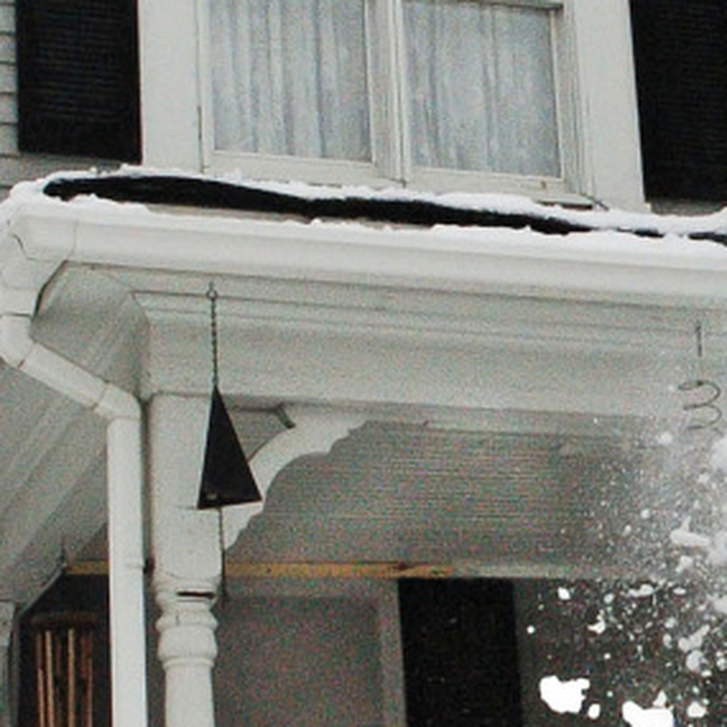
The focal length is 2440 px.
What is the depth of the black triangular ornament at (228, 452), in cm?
512.1
